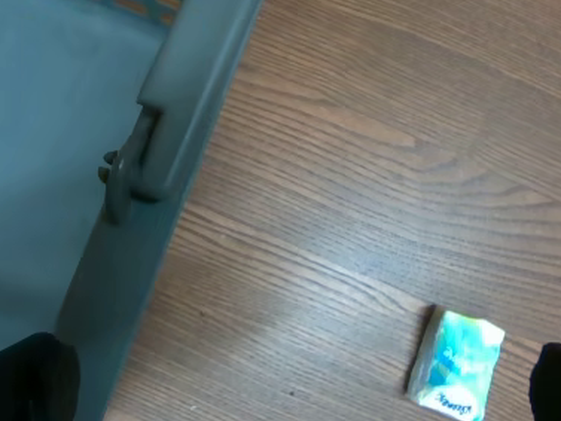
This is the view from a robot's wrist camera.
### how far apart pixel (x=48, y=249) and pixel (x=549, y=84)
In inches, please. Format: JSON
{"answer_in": 17.3}

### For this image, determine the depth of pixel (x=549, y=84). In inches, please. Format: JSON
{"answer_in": 16.3}

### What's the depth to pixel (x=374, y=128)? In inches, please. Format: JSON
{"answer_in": 15.7}

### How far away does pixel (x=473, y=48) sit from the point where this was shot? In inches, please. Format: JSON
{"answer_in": 16.3}

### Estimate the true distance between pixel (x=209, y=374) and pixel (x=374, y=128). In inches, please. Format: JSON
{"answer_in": 9.2}

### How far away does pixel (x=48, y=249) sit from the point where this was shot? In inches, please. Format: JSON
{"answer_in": 14.5}

